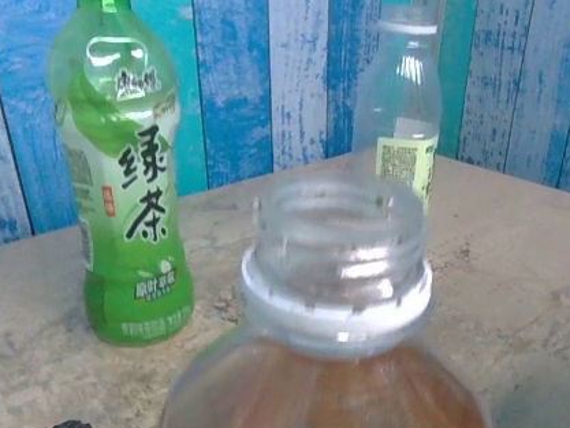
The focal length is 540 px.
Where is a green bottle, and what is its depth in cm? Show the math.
Position in the image: (112, 82)
Opposite edges: (65, 154), (173, 136)
Apparent size = √((173 − 65)² + (154 − 136)²) = 109 px
Actual size ≈ 5.7 cm
Distance = focal length × actual size / apparent size = 540 × 5.7 / 109 = 28.2 cm
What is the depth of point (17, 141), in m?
0.453
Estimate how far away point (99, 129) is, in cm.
27.1
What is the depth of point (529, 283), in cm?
43.8
